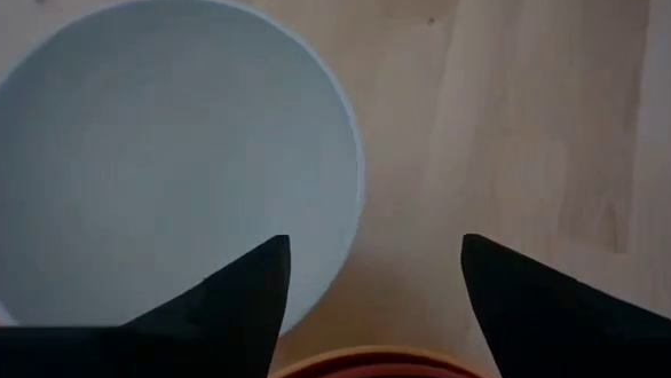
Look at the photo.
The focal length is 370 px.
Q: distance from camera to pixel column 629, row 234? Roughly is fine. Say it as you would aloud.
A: twenty-two centimetres
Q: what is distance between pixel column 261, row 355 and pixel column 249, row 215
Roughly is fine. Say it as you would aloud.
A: twelve centimetres
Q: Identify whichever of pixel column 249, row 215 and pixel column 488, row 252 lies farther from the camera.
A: pixel column 249, row 215
